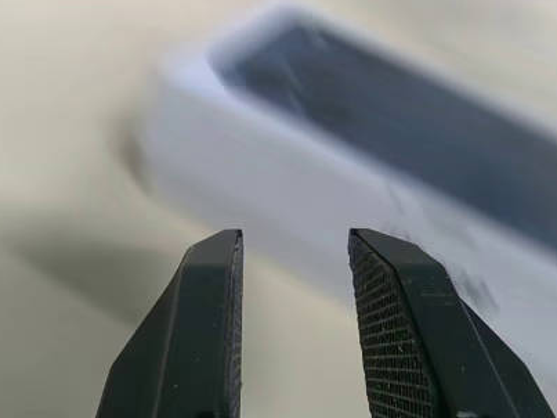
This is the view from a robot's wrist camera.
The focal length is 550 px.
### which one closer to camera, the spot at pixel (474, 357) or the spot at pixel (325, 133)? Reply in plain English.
Of the spot at pixel (474, 357) and the spot at pixel (325, 133), the lower depth value goes to the spot at pixel (474, 357).

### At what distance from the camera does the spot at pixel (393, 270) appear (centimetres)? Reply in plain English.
The range from the camera to the spot at pixel (393, 270) is 7.6 cm.

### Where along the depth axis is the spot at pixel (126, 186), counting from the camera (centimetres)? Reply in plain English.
The z-distance from the camera to the spot at pixel (126, 186) is 15.4 cm.

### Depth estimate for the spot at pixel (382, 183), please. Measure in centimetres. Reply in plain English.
From where the picture was taken, the spot at pixel (382, 183) is about 12.1 cm away.

